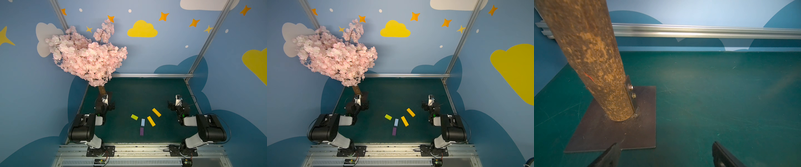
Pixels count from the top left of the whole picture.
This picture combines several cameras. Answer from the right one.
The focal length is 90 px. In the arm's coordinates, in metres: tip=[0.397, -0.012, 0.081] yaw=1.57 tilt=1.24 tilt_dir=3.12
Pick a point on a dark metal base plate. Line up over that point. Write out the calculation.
Dark metal base plate: at (620, 130)
Spot straight below the gripper: (663, 156)
Offset right in the picture: about -0.076 m
Offset up in the picture: about 0.035 m
Picture right, in the arm's axes = (cos(yaw), sin(yaw)) = (cos(1.57), sin(1.57)) = (0.001, 1.000)
Picture up, in the arm's axes = (-sin(yaw), cos(yaw)) = (-1.000, 0.001)
Move = offset right * picture right + offset up * picture up = -0.076 * (0.001, 1.000) + 0.035 * (-1.000, 0.001) = (-0.035, -0.076) m
Goal = tip + move = (0.397, -0.012) + (-0.035, -0.076) = (0.362, -0.088) m
Length of the move = sqrt((-0.035)^2 + (-0.076)^2) = 0.084 m
Lined up to begin with (within 0.02 m)? 0.084 >= 0.02, so no
